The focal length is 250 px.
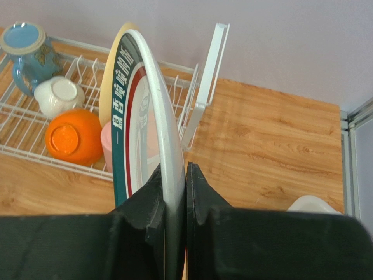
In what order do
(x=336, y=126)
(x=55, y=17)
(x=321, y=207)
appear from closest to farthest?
(x=321, y=207)
(x=55, y=17)
(x=336, y=126)

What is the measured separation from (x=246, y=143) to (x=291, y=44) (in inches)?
9.21

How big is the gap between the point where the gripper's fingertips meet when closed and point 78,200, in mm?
436

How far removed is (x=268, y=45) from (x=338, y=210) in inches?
15.46

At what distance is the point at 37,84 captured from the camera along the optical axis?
20.60 inches

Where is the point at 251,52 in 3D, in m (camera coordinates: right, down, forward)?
(0.147, -0.200, 0.576)

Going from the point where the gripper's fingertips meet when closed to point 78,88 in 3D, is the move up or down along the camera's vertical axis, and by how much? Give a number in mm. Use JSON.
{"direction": "up", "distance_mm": 125}

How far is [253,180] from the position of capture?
22.36 inches

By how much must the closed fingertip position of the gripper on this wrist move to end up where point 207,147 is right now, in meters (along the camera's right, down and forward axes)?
(0.054, 0.000, 0.439)

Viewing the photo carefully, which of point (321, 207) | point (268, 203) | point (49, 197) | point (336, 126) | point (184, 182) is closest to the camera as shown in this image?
point (184, 182)

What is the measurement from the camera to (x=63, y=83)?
497 mm

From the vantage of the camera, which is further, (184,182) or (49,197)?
(49,197)

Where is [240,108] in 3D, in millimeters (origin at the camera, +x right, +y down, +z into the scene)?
(136, -79, 640)

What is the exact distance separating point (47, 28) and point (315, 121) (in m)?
0.74

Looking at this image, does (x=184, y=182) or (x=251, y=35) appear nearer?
(x=184, y=182)

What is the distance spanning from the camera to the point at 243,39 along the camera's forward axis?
54.7 centimetres

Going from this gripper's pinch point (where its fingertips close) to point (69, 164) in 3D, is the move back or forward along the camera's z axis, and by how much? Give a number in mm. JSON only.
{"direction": "forward", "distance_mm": 299}

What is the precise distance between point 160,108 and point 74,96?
18.24 inches

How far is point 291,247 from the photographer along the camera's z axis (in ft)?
0.10

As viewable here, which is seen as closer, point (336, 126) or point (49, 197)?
point (49, 197)

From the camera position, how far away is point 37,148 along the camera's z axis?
54.4 cm

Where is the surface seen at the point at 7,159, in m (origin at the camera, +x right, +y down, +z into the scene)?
(-0.392, 0.042, 0.529)

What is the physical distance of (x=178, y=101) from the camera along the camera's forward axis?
602 millimetres

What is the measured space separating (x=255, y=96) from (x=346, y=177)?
0.30 m

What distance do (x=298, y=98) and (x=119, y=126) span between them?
0.58 metres

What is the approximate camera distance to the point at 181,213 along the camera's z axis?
9.5 centimetres

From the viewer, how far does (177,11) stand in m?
0.52
